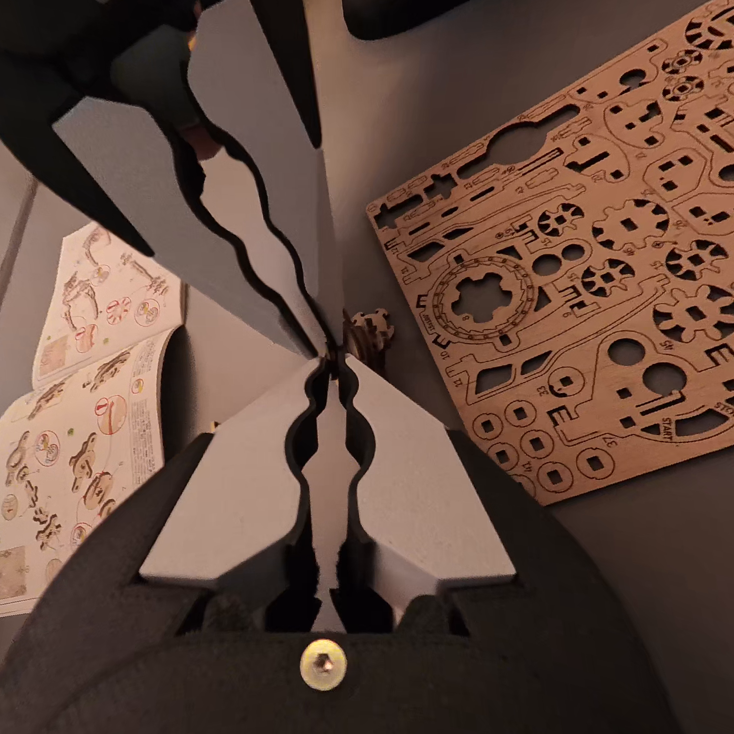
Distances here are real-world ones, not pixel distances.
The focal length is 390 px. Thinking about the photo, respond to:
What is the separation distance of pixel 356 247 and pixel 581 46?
14.1 cm

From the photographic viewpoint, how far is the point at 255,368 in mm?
202

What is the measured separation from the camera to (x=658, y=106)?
179 millimetres

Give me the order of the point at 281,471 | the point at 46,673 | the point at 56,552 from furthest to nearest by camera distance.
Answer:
1. the point at 56,552
2. the point at 281,471
3. the point at 46,673

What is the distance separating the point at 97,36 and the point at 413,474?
14.0 cm

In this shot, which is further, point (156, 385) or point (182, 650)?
point (156, 385)

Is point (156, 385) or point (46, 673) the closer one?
point (46, 673)

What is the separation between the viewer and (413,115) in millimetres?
234

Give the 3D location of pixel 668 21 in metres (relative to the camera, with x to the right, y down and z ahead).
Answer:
(0.131, -0.151, 0.196)

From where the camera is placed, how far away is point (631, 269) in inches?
6.06

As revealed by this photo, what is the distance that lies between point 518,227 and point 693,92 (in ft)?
0.265

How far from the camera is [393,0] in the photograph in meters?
0.260

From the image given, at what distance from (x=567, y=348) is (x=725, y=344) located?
0.141 ft

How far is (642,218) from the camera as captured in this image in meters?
0.161

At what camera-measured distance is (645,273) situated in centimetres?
15.2

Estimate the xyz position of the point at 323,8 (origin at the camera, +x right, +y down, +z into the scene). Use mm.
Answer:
(-36, -272, 318)

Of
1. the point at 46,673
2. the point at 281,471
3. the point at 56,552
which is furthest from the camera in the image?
the point at 56,552

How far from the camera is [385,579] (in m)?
0.068

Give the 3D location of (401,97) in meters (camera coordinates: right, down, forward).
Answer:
(0.018, -0.156, 0.244)

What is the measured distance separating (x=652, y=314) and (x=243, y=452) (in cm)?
14.4

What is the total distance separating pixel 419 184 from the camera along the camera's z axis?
207mm

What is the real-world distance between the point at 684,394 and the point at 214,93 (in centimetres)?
16.8
